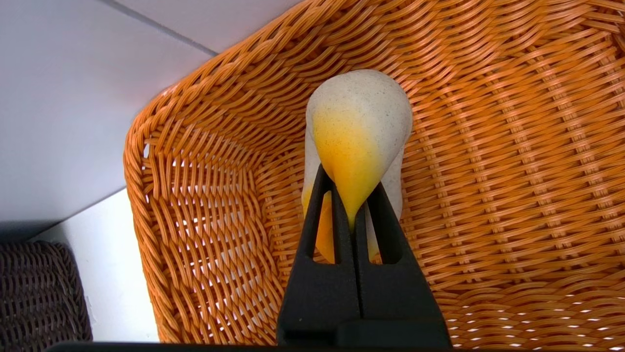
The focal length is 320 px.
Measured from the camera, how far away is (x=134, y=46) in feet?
0.460

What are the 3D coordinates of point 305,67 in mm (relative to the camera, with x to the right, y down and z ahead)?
(-5, -56, 162)

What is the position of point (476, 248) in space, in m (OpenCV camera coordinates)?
(0.090, 0.039, 0.177)

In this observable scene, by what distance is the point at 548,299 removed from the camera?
6.04 inches

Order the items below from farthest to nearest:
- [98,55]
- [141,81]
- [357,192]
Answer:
[141,81]
[98,55]
[357,192]

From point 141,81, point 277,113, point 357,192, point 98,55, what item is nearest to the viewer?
point 357,192

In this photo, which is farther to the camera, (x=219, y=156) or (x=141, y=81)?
(x=219, y=156)

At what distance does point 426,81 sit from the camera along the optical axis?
0.181m

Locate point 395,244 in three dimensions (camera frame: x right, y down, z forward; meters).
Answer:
(0.021, 0.018, 0.084)

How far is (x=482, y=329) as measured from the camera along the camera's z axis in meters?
0.158

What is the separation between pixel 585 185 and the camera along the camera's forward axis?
0.158 meters

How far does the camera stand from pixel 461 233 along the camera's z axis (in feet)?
0.591

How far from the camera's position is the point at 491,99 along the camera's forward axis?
6.78 inches

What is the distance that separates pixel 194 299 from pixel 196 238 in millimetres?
36

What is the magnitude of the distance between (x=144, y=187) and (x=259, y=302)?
4.08 inches

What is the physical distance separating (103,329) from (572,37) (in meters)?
0.463

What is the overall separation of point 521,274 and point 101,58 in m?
0.233

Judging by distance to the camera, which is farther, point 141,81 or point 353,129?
point 141,81

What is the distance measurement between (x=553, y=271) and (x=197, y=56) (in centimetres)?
21.2

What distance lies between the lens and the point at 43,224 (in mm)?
361

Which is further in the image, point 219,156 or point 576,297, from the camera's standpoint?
point 219,156

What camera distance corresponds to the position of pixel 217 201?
21.4cm

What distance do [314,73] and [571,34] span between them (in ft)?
0.430
